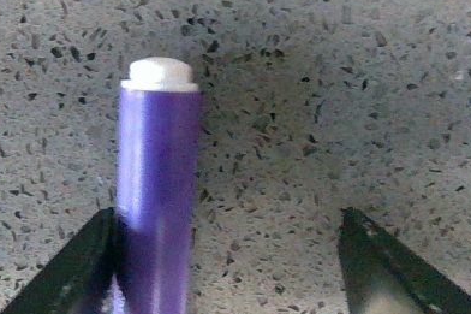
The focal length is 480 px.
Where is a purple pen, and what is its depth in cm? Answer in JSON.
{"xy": [159, 123], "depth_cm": 8.7}
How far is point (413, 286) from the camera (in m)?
0.07
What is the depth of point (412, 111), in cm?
9.9
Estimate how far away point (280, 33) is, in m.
0.10
